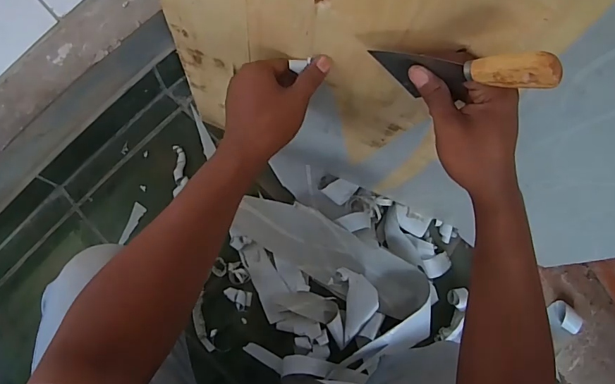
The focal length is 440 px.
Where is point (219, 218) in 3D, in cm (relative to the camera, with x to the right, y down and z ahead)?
(-8.1, 2.5, 39.8)

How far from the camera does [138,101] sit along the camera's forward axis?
81.7 centimetres

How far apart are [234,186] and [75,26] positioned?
19.48 inches

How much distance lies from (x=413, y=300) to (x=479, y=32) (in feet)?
1.973

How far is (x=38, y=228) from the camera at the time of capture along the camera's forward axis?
79.1 cm

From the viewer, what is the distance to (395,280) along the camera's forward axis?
82.3cm

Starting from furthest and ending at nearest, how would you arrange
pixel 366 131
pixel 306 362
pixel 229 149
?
pixel 306 362
pixel 366 131
pixel 229 149

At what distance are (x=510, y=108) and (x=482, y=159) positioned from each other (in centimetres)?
4.9

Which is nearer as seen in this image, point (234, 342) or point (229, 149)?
point (229, 149)

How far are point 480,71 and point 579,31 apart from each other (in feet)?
0.287

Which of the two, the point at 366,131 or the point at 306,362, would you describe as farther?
the point at 306,362

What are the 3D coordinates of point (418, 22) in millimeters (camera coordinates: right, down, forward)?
(98, -137, 336)

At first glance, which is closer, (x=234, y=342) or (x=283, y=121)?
(x=283, y=121)

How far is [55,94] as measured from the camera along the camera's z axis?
0.612 m

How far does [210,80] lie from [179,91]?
0.303 metres

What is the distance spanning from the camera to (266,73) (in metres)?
0.422

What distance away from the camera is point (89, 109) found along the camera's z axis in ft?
2.288

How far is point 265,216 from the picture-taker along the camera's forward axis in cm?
82.9

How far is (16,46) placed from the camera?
61.1 centimetres

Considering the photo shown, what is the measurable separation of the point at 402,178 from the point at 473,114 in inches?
14.64

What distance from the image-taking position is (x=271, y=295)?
812 millimetres

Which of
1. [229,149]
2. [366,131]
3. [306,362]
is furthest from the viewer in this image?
[306,362]

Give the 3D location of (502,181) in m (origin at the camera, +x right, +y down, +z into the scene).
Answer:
(0.169, -0.007, 0.349)
